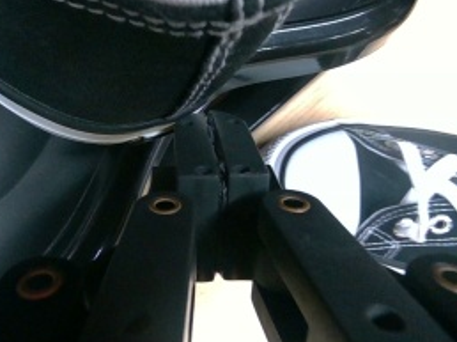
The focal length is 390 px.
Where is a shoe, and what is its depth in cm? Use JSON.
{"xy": [431, 192], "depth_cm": 18.4}
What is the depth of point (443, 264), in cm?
6.1
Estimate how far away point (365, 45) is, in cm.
14.9
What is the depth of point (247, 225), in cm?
8.8
